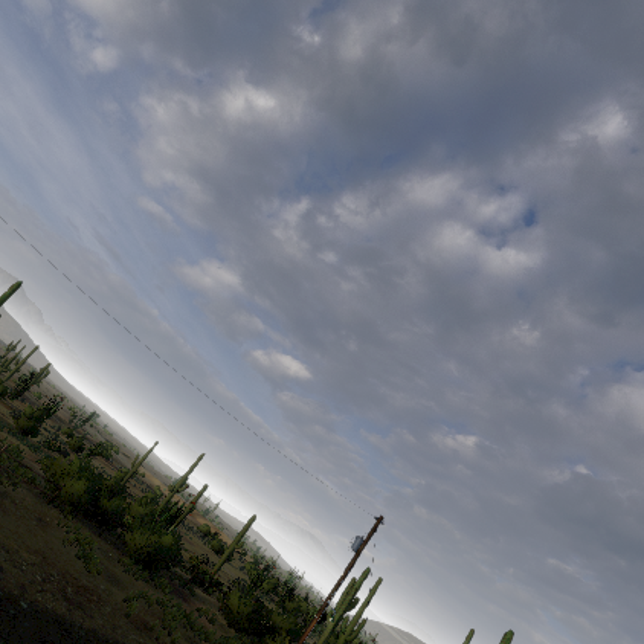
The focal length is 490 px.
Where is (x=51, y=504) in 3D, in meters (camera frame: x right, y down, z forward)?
(-10.24, 6.91, 17.13)

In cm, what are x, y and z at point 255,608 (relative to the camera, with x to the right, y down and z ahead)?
(-294, 1272, 2002)

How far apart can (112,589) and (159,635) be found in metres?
2.26

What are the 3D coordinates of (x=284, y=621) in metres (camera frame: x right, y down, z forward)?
(-1.85, 14.97, 22.48)

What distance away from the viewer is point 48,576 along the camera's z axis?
1112cm

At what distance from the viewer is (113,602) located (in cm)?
1287

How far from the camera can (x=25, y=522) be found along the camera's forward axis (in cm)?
1346

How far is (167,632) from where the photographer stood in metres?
13.9

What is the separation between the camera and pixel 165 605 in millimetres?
16030

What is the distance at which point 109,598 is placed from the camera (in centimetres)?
1279

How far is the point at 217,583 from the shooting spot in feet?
79.6

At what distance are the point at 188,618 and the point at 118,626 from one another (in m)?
5.75

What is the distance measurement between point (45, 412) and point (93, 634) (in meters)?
60.2

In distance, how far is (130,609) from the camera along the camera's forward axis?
41.2 ft

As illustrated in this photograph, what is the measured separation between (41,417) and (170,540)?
4291cm

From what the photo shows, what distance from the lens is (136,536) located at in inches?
711
